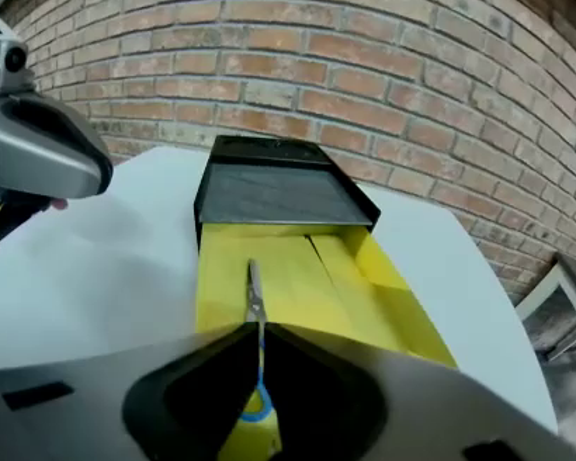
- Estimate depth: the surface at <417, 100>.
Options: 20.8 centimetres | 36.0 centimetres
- 36.0 centimetres
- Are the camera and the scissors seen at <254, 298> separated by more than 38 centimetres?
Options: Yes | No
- No
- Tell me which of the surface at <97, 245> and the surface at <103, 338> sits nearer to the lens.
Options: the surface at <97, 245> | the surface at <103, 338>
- the surface at <103, 338>
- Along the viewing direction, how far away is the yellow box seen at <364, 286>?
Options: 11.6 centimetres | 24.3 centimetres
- 24.3 centimetres
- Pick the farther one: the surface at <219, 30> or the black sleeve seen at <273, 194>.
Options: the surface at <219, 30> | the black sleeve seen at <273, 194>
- the surface at <219, 30>
